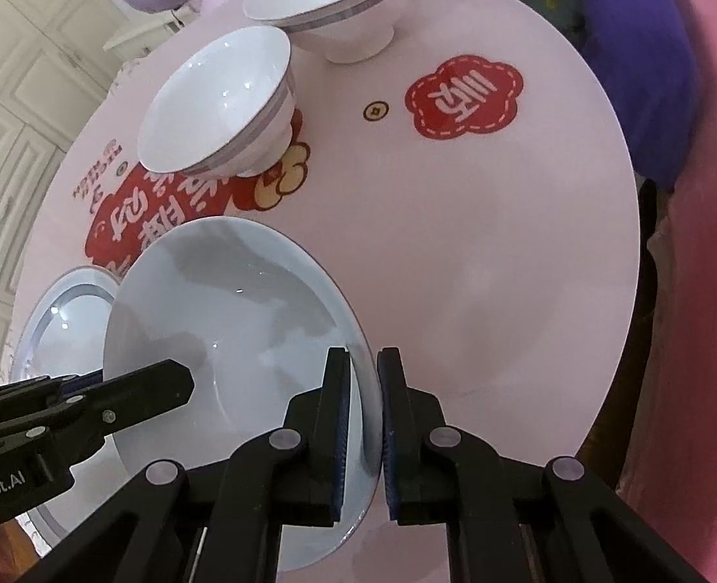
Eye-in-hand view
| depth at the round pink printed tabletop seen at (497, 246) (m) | 0.18 |
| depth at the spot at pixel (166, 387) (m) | 0.14 |
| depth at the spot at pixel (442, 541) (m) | 0.15 |
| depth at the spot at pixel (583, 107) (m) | 0.18 |
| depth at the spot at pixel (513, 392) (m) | 0.16 |
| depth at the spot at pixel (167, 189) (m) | 0.28 |
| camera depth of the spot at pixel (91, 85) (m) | 1.45 |
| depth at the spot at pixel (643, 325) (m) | 0.60 |
